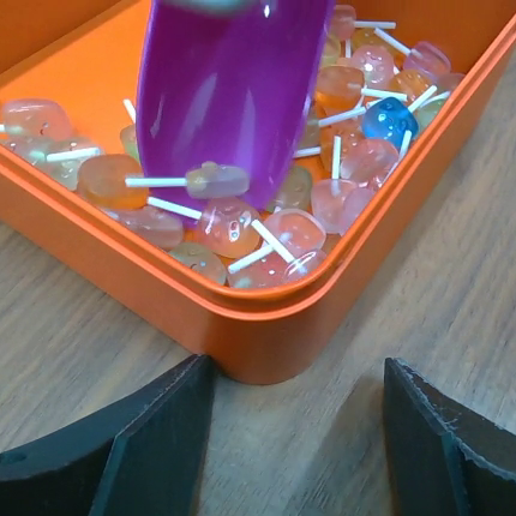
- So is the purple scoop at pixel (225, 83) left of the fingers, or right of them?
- left
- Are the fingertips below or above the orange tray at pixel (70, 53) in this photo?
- below
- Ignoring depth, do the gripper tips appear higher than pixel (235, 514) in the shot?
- yes
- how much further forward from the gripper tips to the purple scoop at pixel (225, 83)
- 7.7 cm
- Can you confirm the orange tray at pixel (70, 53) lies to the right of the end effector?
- no
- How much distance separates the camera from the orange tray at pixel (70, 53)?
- 20.8 cm
